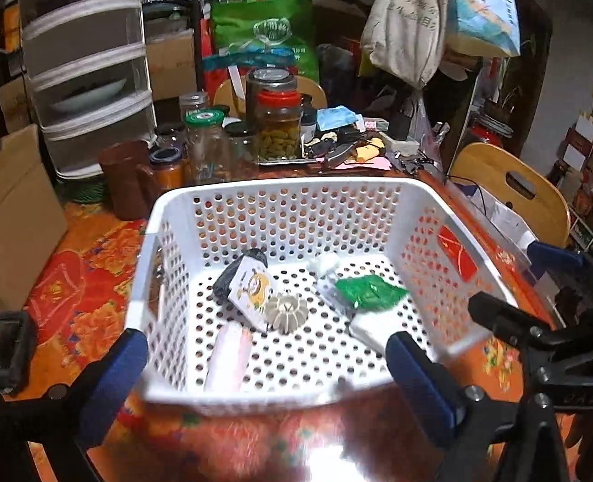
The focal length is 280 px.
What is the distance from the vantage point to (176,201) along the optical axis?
0.864 feet

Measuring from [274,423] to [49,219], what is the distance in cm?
43.4

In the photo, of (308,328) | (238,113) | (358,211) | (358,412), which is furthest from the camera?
(238,113)

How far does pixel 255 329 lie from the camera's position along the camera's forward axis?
0.284 meters

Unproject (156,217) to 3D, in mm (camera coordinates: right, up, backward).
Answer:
(-126, 22, -235)

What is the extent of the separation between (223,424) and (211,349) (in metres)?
0.079

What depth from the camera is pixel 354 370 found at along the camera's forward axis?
0.847 feet

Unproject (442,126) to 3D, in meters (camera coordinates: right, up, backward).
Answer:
(0.512, 0.391, -0.829)

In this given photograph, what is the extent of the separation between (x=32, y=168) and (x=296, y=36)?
869mm

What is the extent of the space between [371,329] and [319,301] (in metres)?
0.069

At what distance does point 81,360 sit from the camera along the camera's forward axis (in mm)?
231

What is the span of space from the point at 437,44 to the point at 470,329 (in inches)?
29.07

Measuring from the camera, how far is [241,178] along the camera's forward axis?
462mm

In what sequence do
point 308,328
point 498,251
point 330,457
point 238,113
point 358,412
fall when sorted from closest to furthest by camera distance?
point 330,457 → point 358,412 → point 308,328 → point 498,251 → point 238,113

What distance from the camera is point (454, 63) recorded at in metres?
0.658

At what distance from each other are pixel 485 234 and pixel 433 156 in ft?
1.420

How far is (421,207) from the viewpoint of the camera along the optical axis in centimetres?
30.9

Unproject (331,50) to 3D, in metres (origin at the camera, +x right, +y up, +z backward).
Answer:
(0.150, 0.716, -0.894)

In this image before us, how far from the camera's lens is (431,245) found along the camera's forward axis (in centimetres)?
30.2

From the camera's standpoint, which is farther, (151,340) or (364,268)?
(364,268)

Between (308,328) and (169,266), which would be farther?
(308,328)

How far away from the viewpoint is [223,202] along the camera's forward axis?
0.936ft
